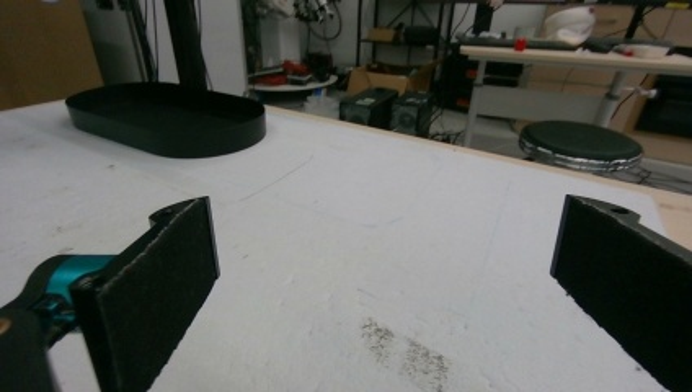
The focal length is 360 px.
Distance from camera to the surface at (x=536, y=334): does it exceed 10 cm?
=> Yep
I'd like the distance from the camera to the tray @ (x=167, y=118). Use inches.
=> About 19.9 in.
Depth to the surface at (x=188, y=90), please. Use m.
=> Estimated at 0.540 m.
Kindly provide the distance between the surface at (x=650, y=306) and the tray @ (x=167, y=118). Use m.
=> It's about 0.555 m.
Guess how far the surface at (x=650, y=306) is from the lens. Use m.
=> The depth is 0.065 m.
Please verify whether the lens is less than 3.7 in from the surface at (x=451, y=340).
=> Nope
